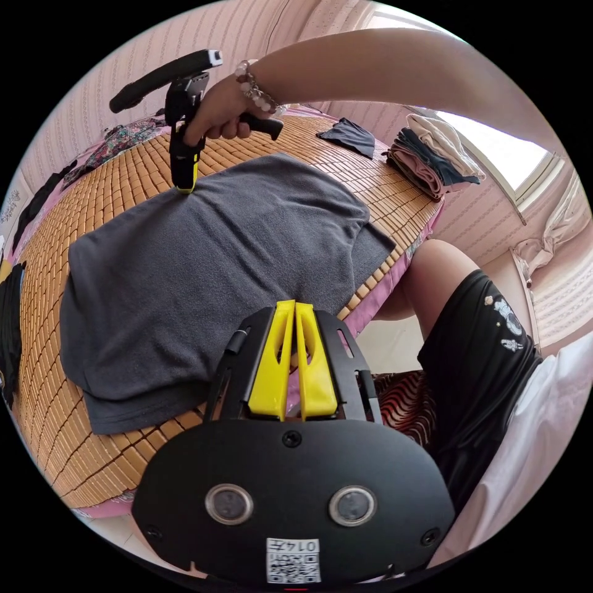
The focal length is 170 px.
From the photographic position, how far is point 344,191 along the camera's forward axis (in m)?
0.33

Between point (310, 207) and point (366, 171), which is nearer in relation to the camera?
point (310, 207)

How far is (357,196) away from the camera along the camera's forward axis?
1.217 ft

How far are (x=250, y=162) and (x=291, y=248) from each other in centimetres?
25.3

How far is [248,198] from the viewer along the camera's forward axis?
0.27m

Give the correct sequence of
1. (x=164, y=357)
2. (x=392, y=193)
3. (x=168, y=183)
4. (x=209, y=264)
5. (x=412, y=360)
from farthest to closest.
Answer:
(x=412, y=360) → (x=392, y=193) → (x=168, y=183) → (x=209, y=264) → (x=164, y=357)

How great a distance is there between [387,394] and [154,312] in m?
0.49

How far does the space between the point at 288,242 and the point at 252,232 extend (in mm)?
55

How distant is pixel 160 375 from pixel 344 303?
0.24 m

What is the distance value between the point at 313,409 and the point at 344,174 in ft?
1.80

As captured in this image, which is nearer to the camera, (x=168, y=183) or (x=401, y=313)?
(x=168, y=183)

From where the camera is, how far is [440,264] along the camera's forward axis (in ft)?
1.04

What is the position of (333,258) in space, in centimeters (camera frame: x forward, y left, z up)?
(25.5, -5.3, 6.5)

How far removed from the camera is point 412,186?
0.54 m

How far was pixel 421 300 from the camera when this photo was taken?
35.6 centimetres

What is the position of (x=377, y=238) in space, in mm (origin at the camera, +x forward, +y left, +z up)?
(312, -159, 127)

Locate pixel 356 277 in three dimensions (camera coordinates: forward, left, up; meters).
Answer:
(0.259, -0.091, 0.037)

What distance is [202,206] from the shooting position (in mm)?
242

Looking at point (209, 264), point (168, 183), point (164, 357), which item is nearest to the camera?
point (164, 357)

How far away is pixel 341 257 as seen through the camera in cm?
25.8

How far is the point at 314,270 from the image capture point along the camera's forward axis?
23.9cm

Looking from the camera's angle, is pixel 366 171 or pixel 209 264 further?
pixel 366 171

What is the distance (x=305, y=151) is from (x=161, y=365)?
63.2cm
